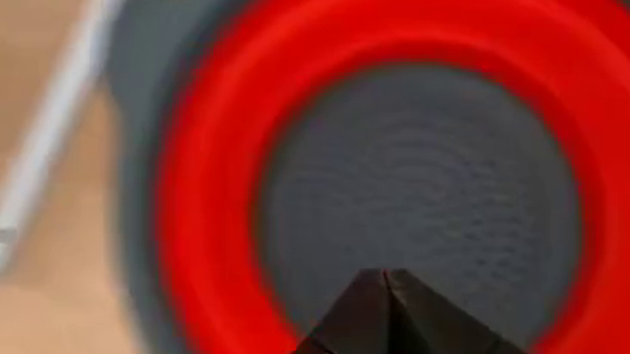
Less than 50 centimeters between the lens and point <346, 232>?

Yes

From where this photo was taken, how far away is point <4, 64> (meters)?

0.261 meters

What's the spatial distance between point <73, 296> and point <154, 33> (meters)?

0.124 meters

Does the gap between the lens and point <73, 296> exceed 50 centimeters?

No

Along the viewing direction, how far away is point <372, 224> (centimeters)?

23.9 centimeters

